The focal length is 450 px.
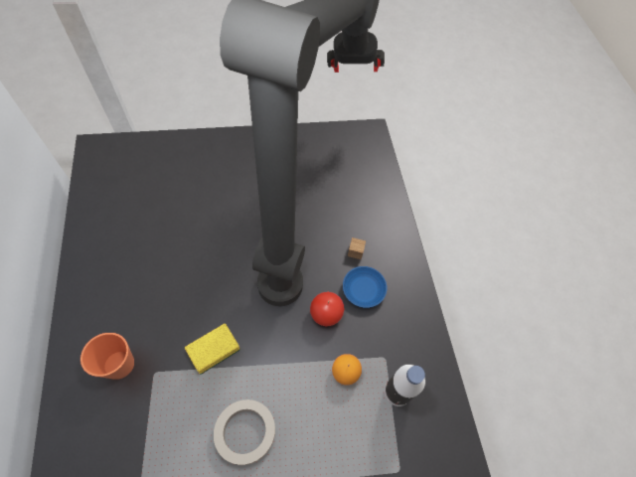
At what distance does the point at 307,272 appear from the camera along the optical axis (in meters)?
1.023

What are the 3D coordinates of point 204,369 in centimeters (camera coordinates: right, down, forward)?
(-21.8, 25.2, 88.6)

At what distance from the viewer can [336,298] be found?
0.931 metres

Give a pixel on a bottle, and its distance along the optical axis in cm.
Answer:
(404,385), 78.3 cm

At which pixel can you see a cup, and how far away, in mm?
(107, 357), 906 mm

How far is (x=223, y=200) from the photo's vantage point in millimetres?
1108

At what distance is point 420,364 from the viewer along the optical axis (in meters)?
0.931

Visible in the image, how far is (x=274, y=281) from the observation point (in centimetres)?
91.6

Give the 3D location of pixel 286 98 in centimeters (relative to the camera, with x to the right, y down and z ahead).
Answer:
(-3.4, -15.6, 50.4)

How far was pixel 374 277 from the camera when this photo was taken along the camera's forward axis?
3.334 feet

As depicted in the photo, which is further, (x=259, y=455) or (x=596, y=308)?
(x=596, y=308)

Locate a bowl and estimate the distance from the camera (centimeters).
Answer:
(365, 286), 100.9 centimeters

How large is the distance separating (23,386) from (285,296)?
57.8 centimetres

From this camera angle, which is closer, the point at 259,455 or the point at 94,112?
the point at 259,455

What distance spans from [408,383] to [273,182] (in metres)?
0.425

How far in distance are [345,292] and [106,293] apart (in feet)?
1.643

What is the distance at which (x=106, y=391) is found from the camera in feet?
2.895

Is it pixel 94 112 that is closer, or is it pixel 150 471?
pixel 150 471

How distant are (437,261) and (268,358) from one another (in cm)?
118.8

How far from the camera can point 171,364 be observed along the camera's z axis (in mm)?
911
